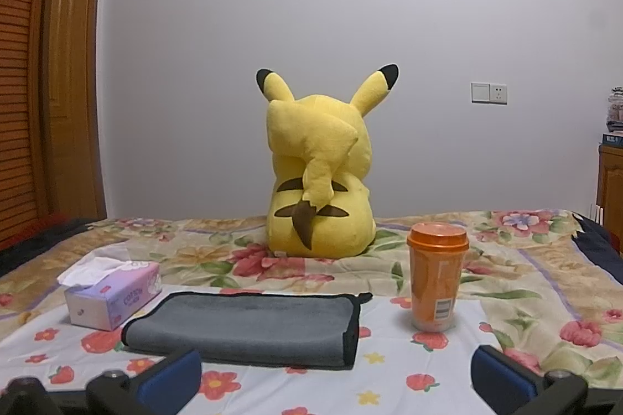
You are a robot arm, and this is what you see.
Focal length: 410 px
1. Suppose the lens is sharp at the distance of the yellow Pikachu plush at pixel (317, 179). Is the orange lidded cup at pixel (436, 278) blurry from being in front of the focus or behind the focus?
In front of the focus
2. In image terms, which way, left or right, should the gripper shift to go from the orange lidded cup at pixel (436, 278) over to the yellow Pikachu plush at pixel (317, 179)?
Left
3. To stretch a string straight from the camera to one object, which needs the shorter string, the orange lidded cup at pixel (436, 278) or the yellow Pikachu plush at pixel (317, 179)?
The orange lidded cup
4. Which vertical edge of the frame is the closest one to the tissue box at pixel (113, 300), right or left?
Left
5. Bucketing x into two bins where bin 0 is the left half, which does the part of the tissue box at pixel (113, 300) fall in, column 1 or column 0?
Column 0
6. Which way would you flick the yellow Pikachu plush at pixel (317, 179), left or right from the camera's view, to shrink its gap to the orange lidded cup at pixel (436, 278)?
Right
